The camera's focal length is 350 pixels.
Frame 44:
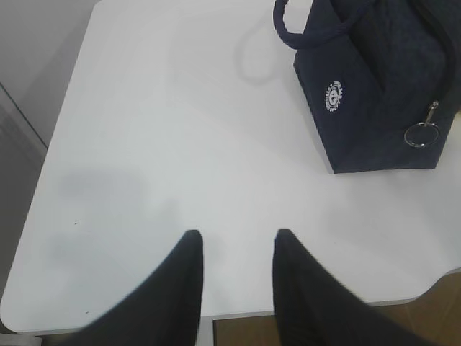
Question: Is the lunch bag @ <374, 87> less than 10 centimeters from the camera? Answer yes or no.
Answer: No.

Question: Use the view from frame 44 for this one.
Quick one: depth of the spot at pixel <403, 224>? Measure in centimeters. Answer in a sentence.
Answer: From the lens, the spot at pixel <403, 224> is about 37.4 centimeters away.

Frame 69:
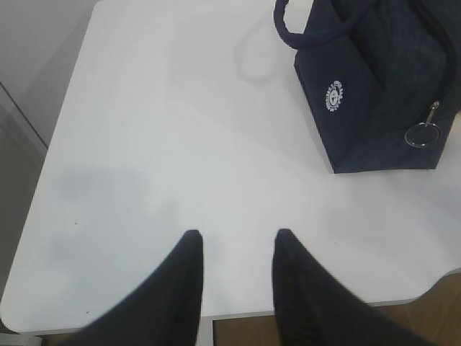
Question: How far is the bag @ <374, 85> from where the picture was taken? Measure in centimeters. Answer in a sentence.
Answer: The distance between the lens and the bag @ <374, 85> is 32.4 centimeters.

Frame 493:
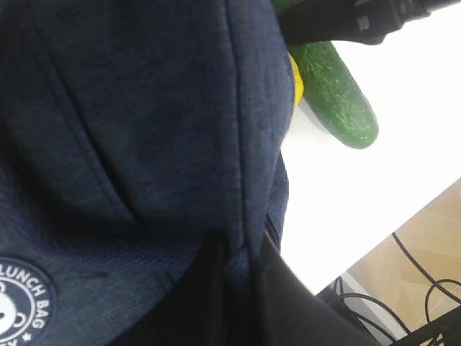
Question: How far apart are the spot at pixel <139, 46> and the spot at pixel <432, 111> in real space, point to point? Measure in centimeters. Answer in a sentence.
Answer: The distance separating the spot at pixel <139, 46> and the spot at pixel <432, 111> is roughly 34.7 centimeters.

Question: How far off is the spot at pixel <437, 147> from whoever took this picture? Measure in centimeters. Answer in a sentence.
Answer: The spot at pixel <437, 147> appears at a camera distance of 38.2 centimeters.

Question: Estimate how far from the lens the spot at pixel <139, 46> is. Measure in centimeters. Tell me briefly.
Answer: The depth of the spot at pixel <139, 46> is 12.8 centimeters.

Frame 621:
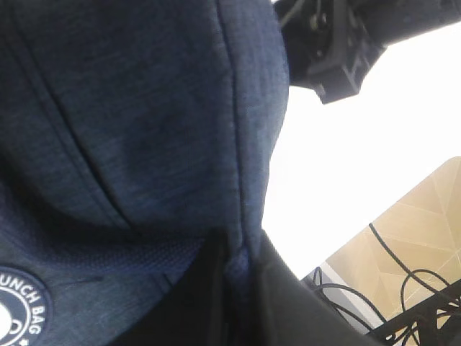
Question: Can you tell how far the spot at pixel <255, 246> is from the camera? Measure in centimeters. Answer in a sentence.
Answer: The distance from the camera to the spot at pixel <255, 246> is 10.1 centimeters.

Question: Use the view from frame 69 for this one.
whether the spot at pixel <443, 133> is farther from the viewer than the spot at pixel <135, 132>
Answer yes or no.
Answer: No.

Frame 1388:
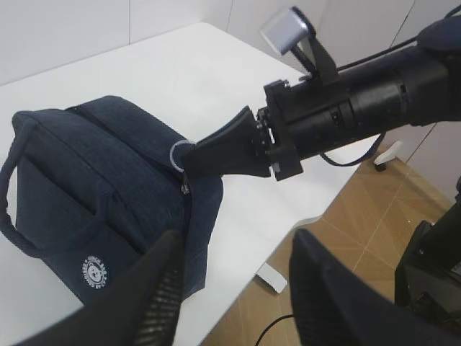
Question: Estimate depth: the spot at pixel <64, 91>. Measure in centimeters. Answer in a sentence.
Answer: From where the picture was taken, the spot at pixel <64, 91> is about 67.1 centimeters away.

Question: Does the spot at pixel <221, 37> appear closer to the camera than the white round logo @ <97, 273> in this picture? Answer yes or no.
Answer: No.

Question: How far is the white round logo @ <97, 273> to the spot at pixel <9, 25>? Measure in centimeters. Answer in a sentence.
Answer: Measured point to point, the white round logo @ <97, 273> and the spot at pixel <9, 25> are 47.7 centimeters apart.

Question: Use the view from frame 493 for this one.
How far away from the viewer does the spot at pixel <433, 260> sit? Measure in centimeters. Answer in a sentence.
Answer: In camera coordinates, the spot at pixel <433, 260> has a depth of 138.2 centimeters.

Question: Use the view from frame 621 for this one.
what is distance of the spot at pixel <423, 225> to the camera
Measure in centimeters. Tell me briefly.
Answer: The depth of the spot at pixel <423, 225> is 144.9 centimeters.

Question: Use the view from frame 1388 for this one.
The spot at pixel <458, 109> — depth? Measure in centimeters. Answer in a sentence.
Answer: Looking through the camera, the spot at pixel <458, 109> is about 29.0 centimeters away.

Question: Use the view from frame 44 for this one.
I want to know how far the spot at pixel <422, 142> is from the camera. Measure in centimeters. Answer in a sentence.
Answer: The image puts the spot at pixel <422, 142> at a depth of 34.9 centimeters.

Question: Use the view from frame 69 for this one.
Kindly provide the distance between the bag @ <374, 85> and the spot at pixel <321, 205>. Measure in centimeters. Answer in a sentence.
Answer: The real-world distance between the bag @ <374, 85> and the spot at pixel <321, 205> is approximately 13.9 centimeters.

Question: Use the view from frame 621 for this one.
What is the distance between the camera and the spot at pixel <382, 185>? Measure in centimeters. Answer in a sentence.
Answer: The camera is separated from the spot at pixel <382, 185> by 37.7 centimeters.

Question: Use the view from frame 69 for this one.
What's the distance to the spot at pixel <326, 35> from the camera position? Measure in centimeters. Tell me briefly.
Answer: The spot at pixel <326, 35> sits 35.5 centimeters from the camera.

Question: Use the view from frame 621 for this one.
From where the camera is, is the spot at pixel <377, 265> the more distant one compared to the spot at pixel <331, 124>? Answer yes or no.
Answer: Yes.

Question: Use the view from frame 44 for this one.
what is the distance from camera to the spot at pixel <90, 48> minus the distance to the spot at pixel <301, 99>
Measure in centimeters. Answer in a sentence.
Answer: Seen from the camera, the spot at pixel <90, 48> lies further off than the spot at pixel <301, 99> by about 10.6 centimeters.

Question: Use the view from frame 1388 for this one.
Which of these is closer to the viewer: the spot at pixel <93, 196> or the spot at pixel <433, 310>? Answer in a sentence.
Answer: Between the spot at pixel <93, 196> and the spot at pixel <433, 310>, the one that comes first in depth is the spot at pixel <93, 196>.

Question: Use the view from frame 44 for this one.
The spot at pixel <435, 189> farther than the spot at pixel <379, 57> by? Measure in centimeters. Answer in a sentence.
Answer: The extra depth of the spot at pixel <435, 189> over the spot at pixel <379, 57> is 8.1 centimeters.

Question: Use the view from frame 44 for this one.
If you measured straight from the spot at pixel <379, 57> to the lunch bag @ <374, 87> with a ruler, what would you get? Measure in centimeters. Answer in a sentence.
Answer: The spot at pixel <379, 57> and the lunch bag @ <374, 87> sit about 2.5 centimeters from each other.

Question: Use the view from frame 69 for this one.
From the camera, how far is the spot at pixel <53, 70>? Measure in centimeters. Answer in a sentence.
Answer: Along the camera's viewing axis, the spot at pixel <53, 70> is 72.8 centimeters out.

